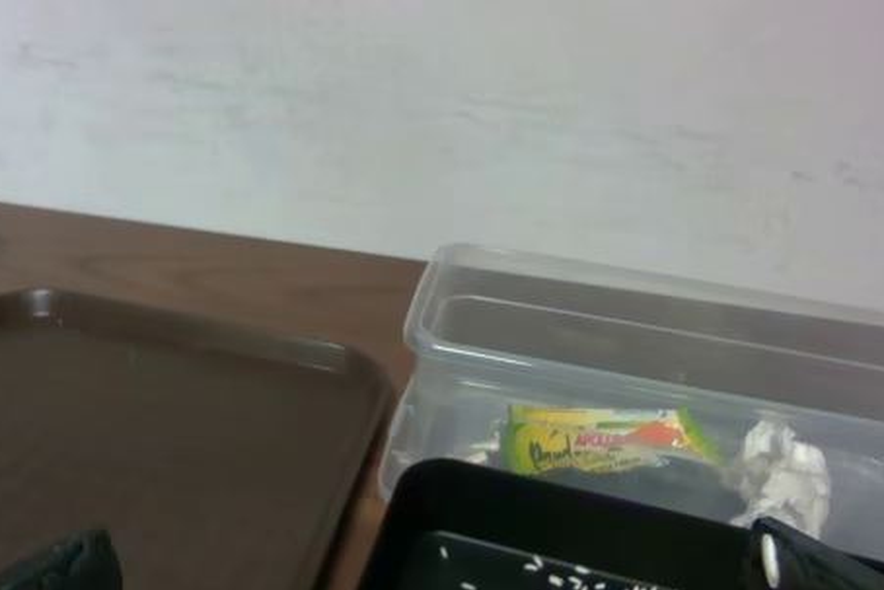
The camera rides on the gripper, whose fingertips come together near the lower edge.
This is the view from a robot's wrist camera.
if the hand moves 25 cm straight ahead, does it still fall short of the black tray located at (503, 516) no
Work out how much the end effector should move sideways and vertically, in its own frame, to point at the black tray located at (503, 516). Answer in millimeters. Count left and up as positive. (-41, -134)
